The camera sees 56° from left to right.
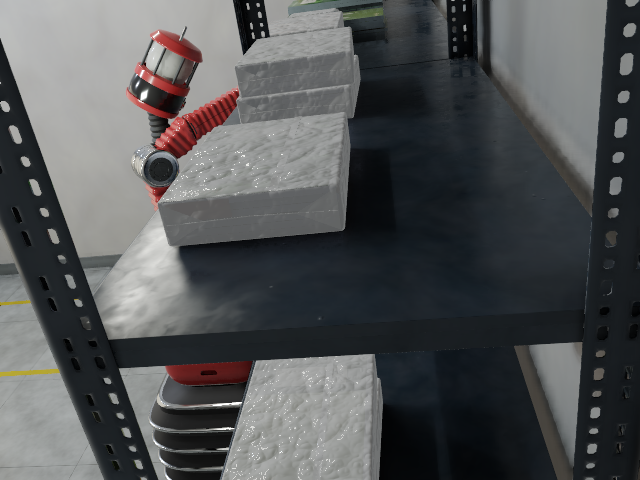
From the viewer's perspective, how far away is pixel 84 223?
423.0 cm

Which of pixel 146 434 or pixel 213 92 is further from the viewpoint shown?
pixel 213 92

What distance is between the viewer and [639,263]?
0.453 metres

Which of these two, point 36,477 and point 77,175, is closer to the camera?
point 36,477

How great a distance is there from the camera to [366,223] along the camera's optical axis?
23.84 inches

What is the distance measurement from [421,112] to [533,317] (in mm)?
548

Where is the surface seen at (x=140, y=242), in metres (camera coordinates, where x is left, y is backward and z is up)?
(0.189, -0.639, -0.003)

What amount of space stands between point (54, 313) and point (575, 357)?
596mm

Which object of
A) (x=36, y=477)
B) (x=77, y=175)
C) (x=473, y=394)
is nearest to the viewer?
(x=473, y=394)

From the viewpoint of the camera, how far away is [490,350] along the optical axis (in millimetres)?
1030

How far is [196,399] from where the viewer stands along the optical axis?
1898mm

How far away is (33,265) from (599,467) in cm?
47.4

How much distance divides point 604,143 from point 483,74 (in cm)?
76.0

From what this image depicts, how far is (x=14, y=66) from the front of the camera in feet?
12.321

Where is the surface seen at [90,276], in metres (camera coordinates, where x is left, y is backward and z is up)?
(1.615, -4.269, -0.257)

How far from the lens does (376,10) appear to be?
5.336 ft

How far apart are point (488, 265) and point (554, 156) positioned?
1.091 ft

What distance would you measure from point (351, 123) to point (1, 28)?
3.539 meters

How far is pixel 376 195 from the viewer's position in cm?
66.5

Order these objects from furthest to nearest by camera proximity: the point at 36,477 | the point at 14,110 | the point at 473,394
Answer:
1. the point at 36,477
2. the point at 473,394
3. the point at 14,110

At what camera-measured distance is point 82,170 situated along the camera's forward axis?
4.044 meters

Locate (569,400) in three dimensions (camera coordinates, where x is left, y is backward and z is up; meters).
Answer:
(-0.327, -0.794, -0.210)

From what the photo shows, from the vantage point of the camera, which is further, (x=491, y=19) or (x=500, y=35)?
(x=491, y=19)
